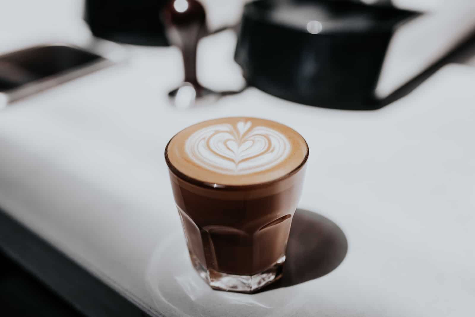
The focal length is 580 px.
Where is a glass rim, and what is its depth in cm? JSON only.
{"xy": [230, 186], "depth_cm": 28.8}
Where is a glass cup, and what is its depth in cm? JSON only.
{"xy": [237, 226], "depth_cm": 30.8}
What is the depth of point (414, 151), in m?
0.456
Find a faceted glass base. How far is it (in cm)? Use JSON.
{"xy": [239, 279], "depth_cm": 33.3}
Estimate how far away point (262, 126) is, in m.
0.348
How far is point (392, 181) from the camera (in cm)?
41.8
